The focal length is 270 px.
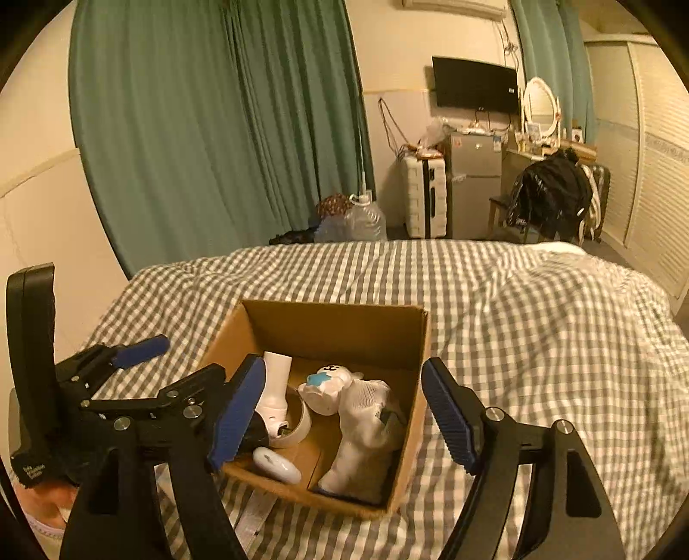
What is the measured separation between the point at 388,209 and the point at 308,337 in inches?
78.28

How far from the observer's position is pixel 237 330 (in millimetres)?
294

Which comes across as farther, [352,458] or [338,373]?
[338,373]

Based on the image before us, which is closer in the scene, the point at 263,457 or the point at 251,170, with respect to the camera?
the point at 263,457

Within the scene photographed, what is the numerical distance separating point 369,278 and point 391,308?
0.17m

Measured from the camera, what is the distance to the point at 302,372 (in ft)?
1.09

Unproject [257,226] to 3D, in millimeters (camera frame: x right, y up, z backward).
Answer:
(-666, 483, -1938)

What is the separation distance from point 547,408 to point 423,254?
0.31 metres

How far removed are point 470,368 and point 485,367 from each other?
0.02 m

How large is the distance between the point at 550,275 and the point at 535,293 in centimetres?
5.1

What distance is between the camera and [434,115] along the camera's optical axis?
1.61m

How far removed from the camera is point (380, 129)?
1.76 metres

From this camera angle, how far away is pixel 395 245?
492 mm

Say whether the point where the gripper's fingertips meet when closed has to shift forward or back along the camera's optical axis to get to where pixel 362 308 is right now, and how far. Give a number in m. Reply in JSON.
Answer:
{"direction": "forward", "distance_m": 0.127}

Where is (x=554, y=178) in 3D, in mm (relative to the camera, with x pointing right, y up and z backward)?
(941, 493, -829)

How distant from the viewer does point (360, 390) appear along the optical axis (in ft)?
0.73

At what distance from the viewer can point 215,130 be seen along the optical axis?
1282 mm

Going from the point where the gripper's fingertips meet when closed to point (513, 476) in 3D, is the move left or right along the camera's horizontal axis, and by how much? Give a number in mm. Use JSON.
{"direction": "right", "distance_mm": 45}

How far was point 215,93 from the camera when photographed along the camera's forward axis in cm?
120.9

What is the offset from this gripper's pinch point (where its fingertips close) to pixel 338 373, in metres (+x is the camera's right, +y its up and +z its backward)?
(-0.007, -0.053, -0.147)

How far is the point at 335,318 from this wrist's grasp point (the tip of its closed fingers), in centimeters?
14.7

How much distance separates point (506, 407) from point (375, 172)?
2046 mm

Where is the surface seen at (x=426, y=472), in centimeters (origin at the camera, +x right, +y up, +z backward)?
(8.0, -17.6, -20.2)

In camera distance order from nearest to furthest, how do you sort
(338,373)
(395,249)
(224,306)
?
(338,373) < (224,306) < (395,249)

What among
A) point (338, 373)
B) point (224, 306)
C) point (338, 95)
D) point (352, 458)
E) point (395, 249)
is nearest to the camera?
point (352, 458)

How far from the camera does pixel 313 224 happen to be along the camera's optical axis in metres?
2.31

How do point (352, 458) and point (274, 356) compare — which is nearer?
point (352, 458)
